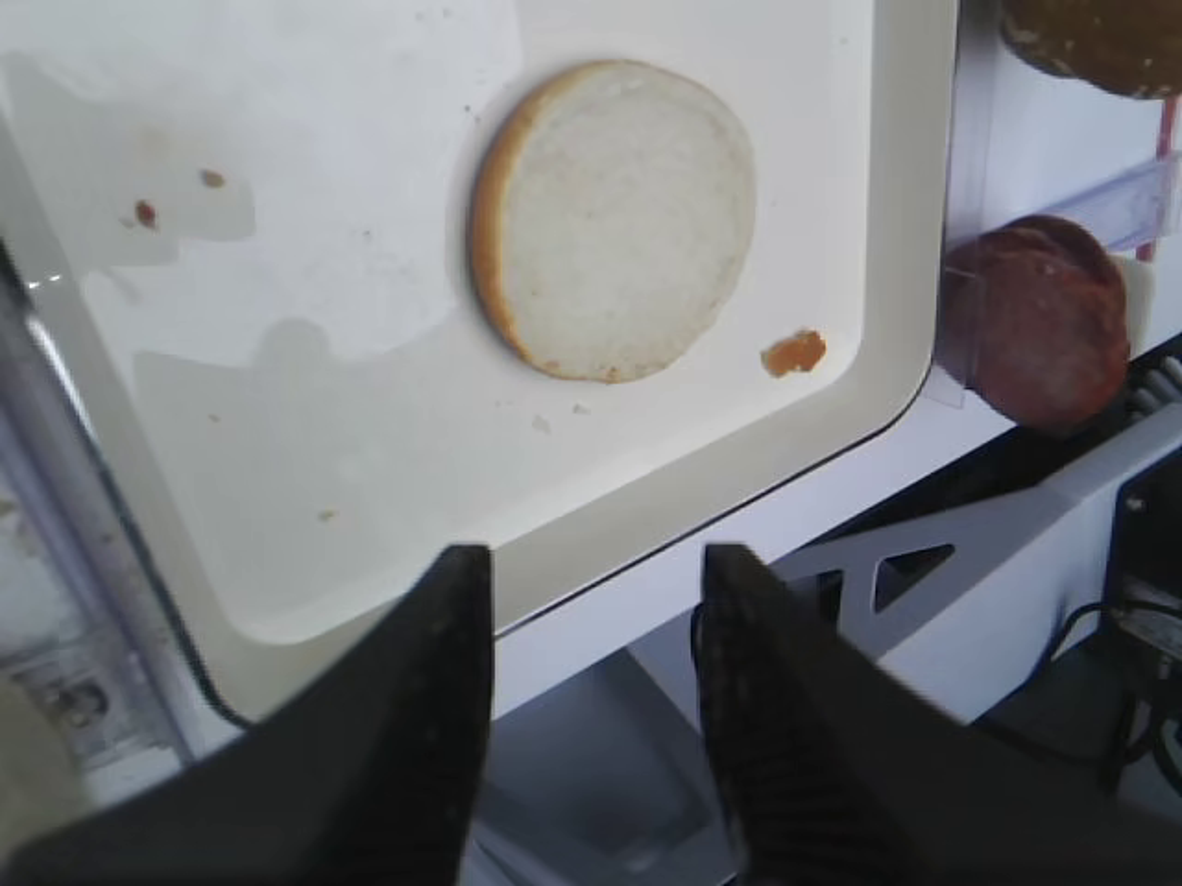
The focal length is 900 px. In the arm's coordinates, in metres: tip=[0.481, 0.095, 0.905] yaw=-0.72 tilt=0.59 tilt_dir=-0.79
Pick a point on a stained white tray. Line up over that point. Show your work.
Stained white tray: pixel (335, 370)
Going straight down, the gripper lands at: (300, 344)
Gap right in the picture ~ 0.007 m
Gap up in the picture ~ -0.008 m
Picture right, in the arm's axes = (cos(yaw), sin(yaw)) = (cos(-0.72), sin(-0.72)) = (0.752, -0.659)
Picture up, in the arm's axes = (-sin(yaw), cos(yaw)) = (0.659, 0.752)
Move = gap right * picture right + gap up * picture up = 0.007 * (0.752, -0.659) + (-0.008) * (0.659, 0.752) = (0.000, -0.011) m
New position = tip + move = (0.481, 0.095) + (0.000, -0.011) = (0.481, 0.084) m
Length of the move = sqrt(0.000**2 + (-0.011)**2) = 0.011 m
Lined up before the move (within 0.02 m)? 0.011 < 0.02, so yes
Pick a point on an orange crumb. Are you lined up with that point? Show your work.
Orange crumb: pixel (795, 353)
Going straight down, the gripper lands at: (300, 344)
Gap right in the picture ~ 0.164 m
Gap up in the picture ~ -0.036 m
Picture right, in the arm's axes = (cos(yaw), sin(yaw)) = (cos(-0.72), sin(-0.72)) = (0.752, -0.659)
Picture up, in the arm's axes = (-sin(yaw), cos(yaw)) = (0.659, 0.752)
Move = gap right * picture right + gap up * picture up = 0.164 * (0.752, -0.659) + (-0.036) * (0.659, 0.752) = (0.100, -0.135) m
New position = tip + move = (0.481, 0.095) + (0.100, -0.135) = (0.581, -0.040) m
Length of the move = sqrt(0.100**2 + (-0.135)**2) = 0.168 m
Lined up (within 0.02 m)? 0.168 >= 0.02, so no
